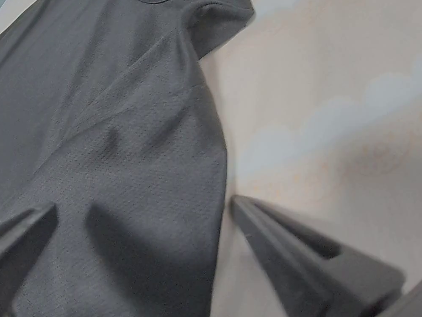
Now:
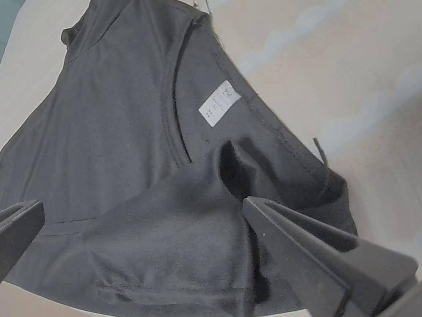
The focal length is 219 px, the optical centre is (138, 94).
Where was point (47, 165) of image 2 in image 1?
out of view
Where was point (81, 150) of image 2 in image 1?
[33, 100]
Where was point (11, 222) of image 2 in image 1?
on the gripper
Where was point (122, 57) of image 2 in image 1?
[111, 1]
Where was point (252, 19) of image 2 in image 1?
out of view
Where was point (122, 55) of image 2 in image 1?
out of view
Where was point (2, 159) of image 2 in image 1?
out of view
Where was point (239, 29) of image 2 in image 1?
out of view
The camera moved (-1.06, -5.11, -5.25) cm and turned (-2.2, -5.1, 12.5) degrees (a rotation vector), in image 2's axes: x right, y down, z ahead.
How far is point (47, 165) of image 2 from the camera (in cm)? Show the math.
Same point in image 1: out of view, so can't triangulate
Estimated depth ≈ 31.1 cm
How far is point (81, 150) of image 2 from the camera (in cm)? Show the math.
Same point in image 1: (33, 100)
Lens distortion: too large to triangulate
Estimated depth ≈ 26.1 cm
